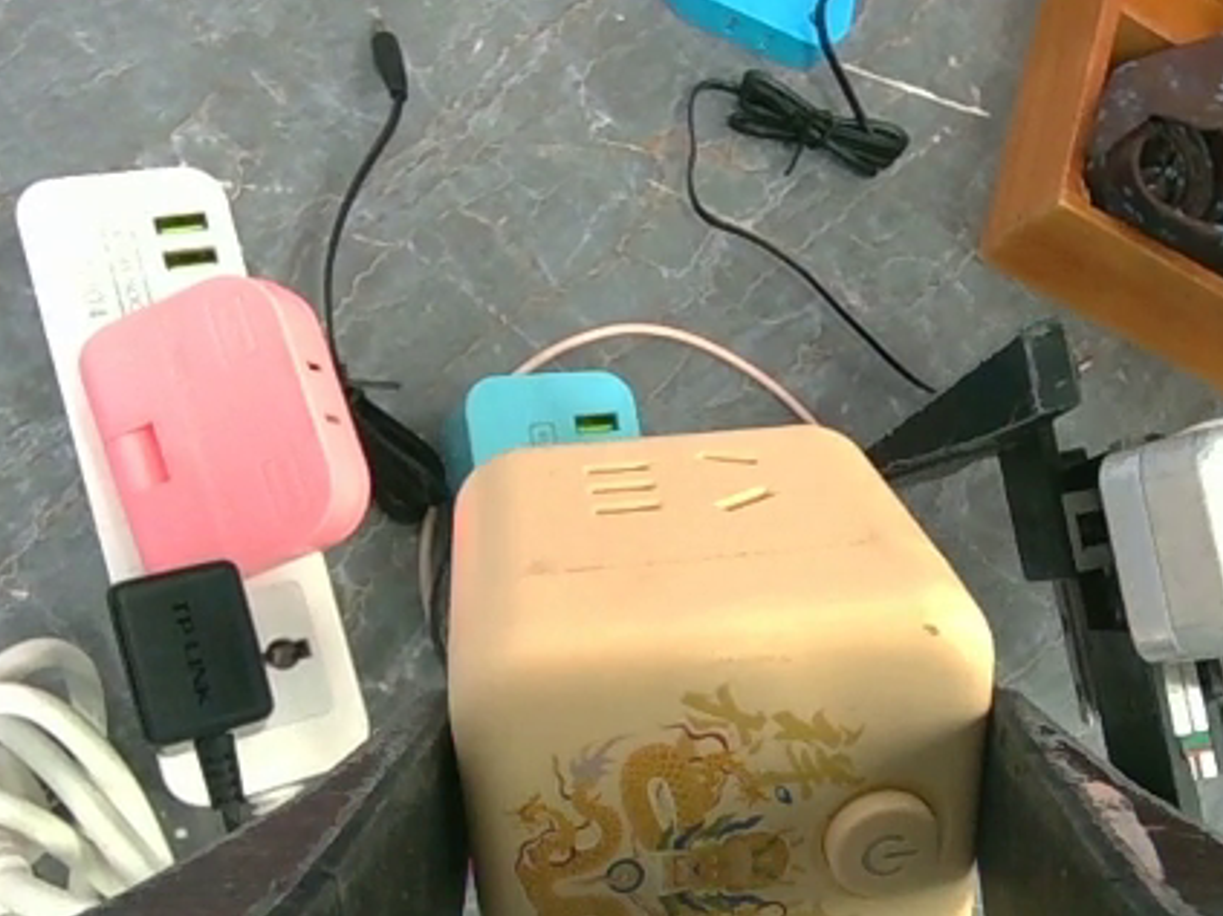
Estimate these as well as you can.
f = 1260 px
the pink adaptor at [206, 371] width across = 6 cm
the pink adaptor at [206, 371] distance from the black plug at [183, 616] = 6 cm
